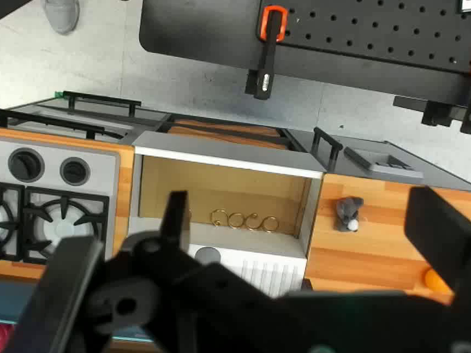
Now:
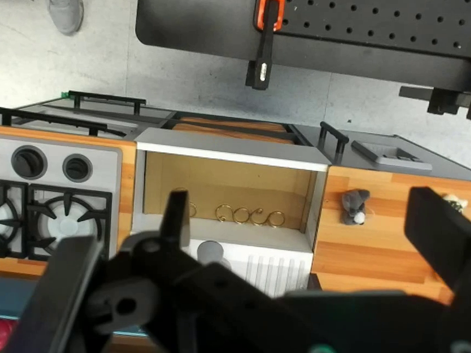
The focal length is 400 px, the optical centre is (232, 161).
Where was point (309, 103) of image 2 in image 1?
[302, 108]
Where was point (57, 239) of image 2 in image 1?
[53, 242]
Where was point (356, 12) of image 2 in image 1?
[356, 25]
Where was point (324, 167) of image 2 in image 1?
[319, 174]
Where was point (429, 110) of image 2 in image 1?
[423, 121]
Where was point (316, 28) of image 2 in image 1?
[317, 40]
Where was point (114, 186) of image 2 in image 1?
[111, 190]
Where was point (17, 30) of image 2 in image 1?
[11, 29]
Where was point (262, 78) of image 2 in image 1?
[264, 89]
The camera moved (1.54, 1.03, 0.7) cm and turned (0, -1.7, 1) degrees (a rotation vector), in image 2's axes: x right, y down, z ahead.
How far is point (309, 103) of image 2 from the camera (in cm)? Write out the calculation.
Same point in image 1: (302, 108)
Lens distortion: small
Corrected for the turn = (302, 108) rotated by (0, 1.7, -1) degrees = (313, 106)
Shift in x = 313 − 309 = 4 px, too small to triangulate
Depth ≈ 125.5 cm
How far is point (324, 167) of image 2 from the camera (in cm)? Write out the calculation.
Same point in image 1: (319, 174)
Lens distortion: small
Corrected for the turn = (319, 174) rotated by (0, 1.7, -1) degrees = (332, 172)
Shift in x = 332 − 324 = 8 px, too small to triangulate
Depth ≈ 70.5 cm
